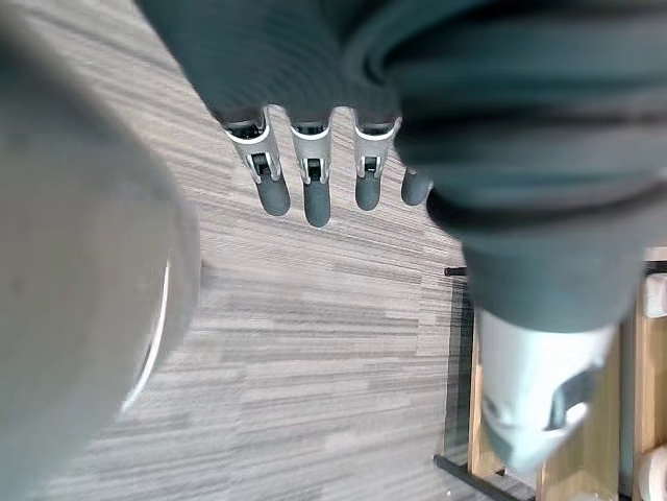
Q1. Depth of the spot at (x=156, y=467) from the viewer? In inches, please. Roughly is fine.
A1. 20 in

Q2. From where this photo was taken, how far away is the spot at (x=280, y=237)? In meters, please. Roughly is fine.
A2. 0.65 m

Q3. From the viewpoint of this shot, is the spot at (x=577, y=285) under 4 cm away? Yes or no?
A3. no

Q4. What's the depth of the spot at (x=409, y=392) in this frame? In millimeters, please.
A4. 864 mm

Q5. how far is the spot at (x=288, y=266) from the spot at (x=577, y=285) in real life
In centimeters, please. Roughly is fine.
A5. 62 cm

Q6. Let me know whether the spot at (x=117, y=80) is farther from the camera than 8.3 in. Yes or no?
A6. yes

